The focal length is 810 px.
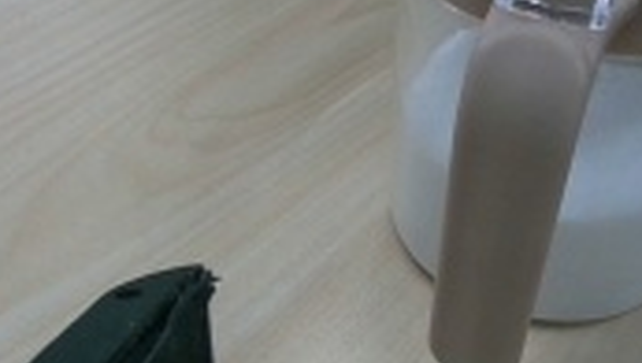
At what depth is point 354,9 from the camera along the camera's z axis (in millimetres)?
291

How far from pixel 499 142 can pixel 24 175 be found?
0.154 m

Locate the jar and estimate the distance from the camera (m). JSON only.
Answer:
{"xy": [591, 187], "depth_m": 0.154}

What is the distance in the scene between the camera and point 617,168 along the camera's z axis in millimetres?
152

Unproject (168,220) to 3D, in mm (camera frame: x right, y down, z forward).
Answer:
(-38, 10, 215)

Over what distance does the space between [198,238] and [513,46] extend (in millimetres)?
117

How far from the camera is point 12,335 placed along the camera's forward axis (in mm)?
190

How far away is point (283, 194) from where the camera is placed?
0.221 meters

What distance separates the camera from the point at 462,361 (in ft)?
0.476

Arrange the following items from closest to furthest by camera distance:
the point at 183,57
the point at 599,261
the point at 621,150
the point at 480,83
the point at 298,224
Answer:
the point at 480,83, the point at 621,150, the point at 599,261, the point at 298,224, the point at 183,57

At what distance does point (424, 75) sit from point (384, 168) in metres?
0.067

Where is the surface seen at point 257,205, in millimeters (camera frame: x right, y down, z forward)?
(-16, 7, 218)

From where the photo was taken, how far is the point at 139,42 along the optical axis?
277 mm

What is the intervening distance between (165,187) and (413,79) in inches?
3.36

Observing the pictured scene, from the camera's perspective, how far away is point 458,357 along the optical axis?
145 millimetres

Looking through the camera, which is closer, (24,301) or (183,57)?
(24,301)

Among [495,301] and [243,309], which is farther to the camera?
[243,309]

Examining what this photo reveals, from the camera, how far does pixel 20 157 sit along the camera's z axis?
23.5 centimetres
